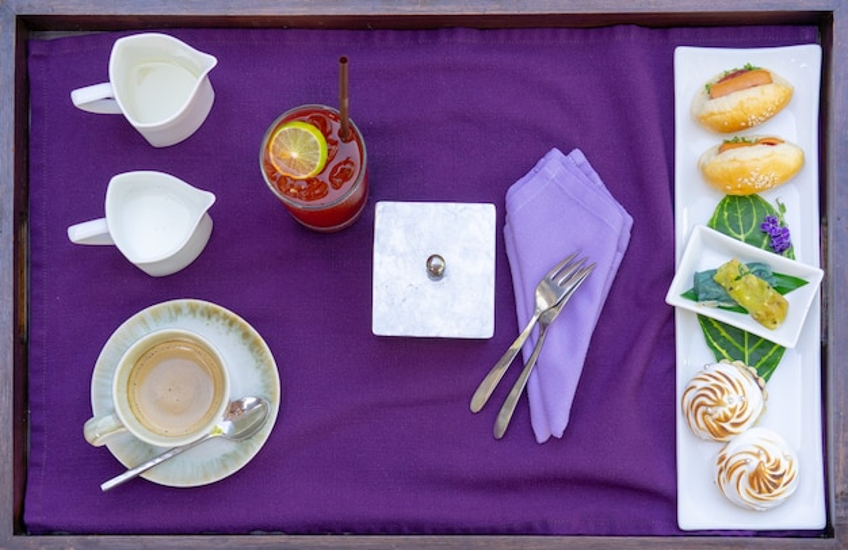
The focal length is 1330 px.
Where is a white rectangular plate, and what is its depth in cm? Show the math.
Position in the image: (805, 240)
Edges: (748, 49), (756, 529)
Apparent size = √((756 − 748)² + (529 − 49)²) = 480 px
Physical size ≈ 37.9 cm
Distance from the camera = focal length × physical size ÷ apparent size = 1330 × 37.9 ÷ 480 = 105.0 cm
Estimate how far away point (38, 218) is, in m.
1.06
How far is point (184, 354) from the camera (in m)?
1.03
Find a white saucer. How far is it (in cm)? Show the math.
Position in the image: (241, 384)
Edges: (186, 485), (201, 301)
Apparent size = √((201 − 186)² + (485 − 301)²) = 185 px
Physical size ≈ 14.5 cm
Distance from the camera = focal length × physical size ÷ apparent size = 1330 × 14.5 ÷ 185 = 104.2 cm
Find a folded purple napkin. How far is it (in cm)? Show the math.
Position in the image: (539, 247)
Edges: (556, 436), (575, 149)
Apparent size = √((575 − 556)² + (436 − 149)²) = 288 px
Physical size ≈ 22.7 cm
Distance from the camera = focal length × physical size ÷ apparent size = 1330 × 22.7 ÷ 288 = 104.8 cm
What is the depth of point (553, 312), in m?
1.04
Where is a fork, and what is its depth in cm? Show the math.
Position in the image: (537, 351)
Edges: (495, 438), (591, 264)
Apparent size = √((591 − 495)² + (438 − 264)²) = 199 px
Physical size ≈ 15.5 cm
Distance from the camera = focal length × physical size ÷ apparent size = 1330 × 15.5 ÷ 199 = 103.6 cm
